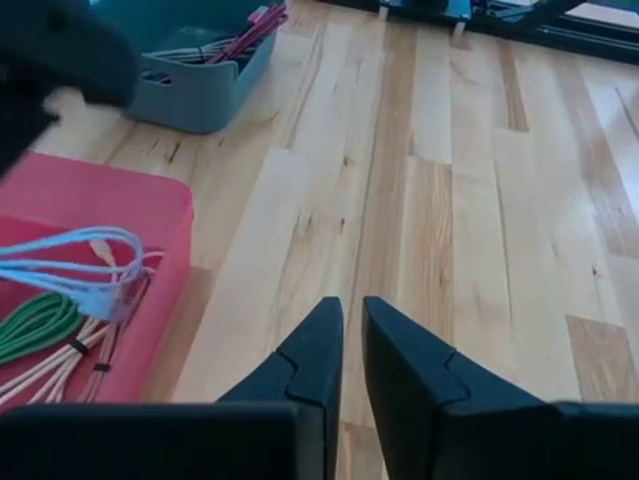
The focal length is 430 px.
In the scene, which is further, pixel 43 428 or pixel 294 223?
pixel 294 223

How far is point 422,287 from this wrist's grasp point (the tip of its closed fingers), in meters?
0.23

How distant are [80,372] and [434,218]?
11.36 inches

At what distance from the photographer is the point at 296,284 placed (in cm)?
31.7

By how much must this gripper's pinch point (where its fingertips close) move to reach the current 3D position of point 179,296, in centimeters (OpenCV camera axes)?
(-10.7, 2.0, 19.1)

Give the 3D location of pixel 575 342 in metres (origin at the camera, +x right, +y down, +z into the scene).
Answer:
(0.187, 0.074, 0.314)

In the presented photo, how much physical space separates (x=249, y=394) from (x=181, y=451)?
2.5cm

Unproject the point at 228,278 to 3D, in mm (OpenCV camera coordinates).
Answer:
(-67, 28, 314)

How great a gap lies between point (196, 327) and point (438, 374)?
24.5 centimetres

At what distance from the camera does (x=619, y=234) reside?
0.39 metres

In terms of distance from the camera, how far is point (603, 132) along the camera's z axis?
0.49 metres

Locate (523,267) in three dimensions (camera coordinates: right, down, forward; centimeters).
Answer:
(16.7, 2.2, 35.2)

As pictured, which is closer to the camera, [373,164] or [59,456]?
[59,456]

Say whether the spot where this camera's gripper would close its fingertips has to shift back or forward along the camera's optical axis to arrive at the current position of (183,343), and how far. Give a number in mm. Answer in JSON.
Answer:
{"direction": "forward", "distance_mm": 169}

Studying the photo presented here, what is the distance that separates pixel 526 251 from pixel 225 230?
0.820 feet

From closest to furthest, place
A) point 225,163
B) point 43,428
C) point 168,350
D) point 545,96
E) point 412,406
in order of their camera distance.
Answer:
1. point 43,428
2. point 412,406
3. point 168,350
4. point 225,163
5. point 545,96

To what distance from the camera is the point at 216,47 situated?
1.452 ft

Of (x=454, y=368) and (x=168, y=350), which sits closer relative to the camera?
(x=454, y=368)

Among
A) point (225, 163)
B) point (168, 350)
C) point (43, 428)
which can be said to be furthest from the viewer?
point (225, 163)

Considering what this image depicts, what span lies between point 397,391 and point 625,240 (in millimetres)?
403

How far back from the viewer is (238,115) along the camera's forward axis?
16.98 inches

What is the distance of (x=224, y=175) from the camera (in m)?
0.38

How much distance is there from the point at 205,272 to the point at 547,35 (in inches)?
22.51

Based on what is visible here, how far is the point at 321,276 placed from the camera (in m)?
0.32

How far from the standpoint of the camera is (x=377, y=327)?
8.8cm

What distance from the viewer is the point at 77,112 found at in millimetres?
407

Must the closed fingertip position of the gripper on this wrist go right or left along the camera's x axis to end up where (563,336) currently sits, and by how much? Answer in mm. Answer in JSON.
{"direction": "right", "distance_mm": 170}
